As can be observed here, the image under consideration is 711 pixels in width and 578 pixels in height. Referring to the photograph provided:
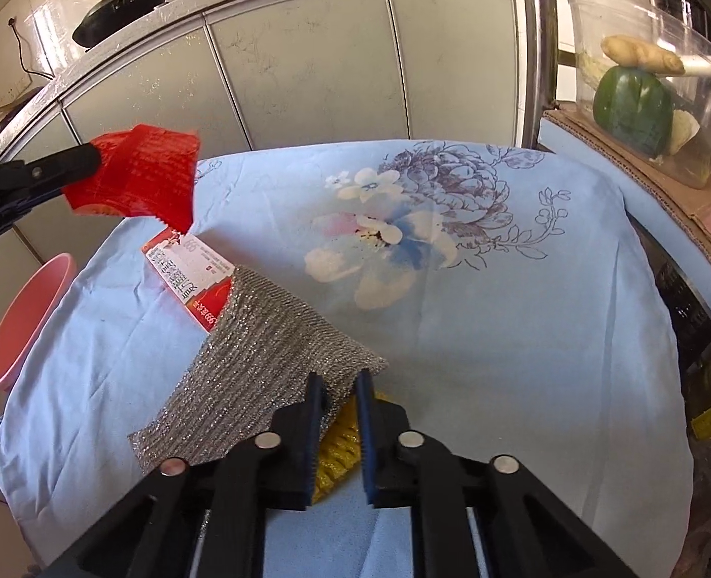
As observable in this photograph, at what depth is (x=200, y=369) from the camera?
12.4 centimetres

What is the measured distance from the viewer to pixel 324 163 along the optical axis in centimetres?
27.7

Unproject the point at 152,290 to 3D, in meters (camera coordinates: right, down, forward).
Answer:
(-0.165, -0.001, 0.215)

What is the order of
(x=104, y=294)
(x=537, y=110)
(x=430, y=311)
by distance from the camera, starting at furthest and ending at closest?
(x=537, y=110) > (x=104, y=294) > (x=430, y=311)

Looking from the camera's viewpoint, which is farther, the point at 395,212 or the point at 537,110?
the point at 537,110

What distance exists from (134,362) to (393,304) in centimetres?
17.8

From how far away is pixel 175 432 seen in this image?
4.53 inches

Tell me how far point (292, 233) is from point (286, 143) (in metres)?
0.560

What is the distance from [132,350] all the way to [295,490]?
0.616ft

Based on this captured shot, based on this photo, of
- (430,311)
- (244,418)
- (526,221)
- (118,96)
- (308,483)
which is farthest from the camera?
(118,96)

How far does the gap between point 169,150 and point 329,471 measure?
0.179 metres

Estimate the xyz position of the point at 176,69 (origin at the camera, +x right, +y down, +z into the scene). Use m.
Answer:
(-0.373, -0.477, 0.461)

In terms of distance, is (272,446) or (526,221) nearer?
(272,446)

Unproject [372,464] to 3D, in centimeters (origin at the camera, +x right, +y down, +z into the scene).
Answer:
(0.5, 4.4, 7.0)

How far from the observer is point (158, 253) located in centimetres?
20.4

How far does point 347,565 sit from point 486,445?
78mm

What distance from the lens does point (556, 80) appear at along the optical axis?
0.239 m

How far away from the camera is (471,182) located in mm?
235

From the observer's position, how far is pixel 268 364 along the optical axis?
124 mm

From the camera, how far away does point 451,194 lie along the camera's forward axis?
0.752 feet

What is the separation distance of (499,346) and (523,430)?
4.5 cm

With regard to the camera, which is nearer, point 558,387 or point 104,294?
point 558,387

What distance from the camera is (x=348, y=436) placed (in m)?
0.116
